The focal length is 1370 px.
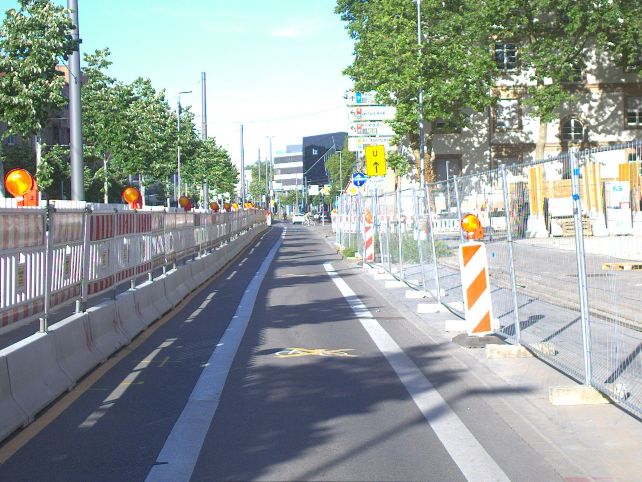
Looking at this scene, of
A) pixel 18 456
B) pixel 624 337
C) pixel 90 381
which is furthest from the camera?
pixel 624 337

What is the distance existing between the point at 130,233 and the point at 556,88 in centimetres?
5576

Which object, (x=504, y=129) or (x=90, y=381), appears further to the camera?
(x=504, y=129)

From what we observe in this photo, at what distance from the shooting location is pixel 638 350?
14.9 meters

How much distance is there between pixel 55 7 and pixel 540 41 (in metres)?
51.4

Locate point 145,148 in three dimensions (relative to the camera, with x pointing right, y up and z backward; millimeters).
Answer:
(-6016, 3139, -47029)

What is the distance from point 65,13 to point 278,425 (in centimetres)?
1895

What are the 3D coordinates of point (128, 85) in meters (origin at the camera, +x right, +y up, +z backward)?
(-5.29, 4.23, -37.69)

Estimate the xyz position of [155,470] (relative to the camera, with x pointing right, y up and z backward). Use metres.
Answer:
(-1.00, -1.38, -8.29)

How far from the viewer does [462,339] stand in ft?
56.1

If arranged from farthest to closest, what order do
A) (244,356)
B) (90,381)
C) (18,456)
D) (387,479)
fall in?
(244,356) > (90,381) > (18,456) > (387,479)

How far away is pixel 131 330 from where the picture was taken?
15.9 metres

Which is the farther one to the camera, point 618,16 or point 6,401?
point 618,16

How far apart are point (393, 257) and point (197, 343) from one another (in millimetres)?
19616

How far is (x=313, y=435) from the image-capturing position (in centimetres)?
967

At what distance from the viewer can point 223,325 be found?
18.8 m

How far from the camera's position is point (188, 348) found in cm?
1562

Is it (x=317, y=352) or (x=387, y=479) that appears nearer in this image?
(x=387, y=479)

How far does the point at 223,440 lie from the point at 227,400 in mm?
1910

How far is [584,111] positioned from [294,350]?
63089 mm

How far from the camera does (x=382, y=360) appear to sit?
14.6 meters

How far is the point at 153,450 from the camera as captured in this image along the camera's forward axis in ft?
29.6

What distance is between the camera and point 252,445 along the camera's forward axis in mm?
9264
